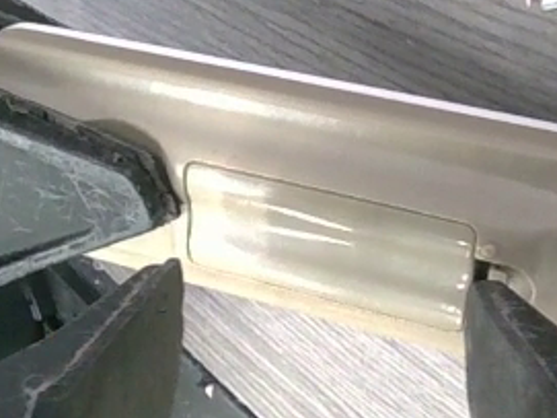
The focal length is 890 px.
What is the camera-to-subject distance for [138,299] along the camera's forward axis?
0.13m

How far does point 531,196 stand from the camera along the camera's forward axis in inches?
5.75

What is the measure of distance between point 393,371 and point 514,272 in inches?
3.35

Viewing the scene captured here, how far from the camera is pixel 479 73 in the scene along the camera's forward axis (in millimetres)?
172

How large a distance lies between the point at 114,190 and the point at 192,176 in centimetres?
1.4

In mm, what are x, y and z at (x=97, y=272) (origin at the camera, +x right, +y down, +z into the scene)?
(-74, 26, 373)

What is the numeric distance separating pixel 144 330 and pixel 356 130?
5.3 centimetres

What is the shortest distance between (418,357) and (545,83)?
87 millimetres

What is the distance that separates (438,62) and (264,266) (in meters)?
0.06

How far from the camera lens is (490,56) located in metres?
0.17

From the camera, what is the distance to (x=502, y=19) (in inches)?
6.40

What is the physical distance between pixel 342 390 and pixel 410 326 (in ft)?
0.32

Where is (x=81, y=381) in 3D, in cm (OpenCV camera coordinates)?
(-2.1, 1.8, 9.7)

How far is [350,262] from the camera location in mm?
161

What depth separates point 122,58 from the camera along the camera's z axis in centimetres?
17.2

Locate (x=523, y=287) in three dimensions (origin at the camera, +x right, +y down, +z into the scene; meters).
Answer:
(0.043, 0.014, 0.154)

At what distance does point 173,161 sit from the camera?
16.8 cm

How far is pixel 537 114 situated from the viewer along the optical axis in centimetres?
16.4
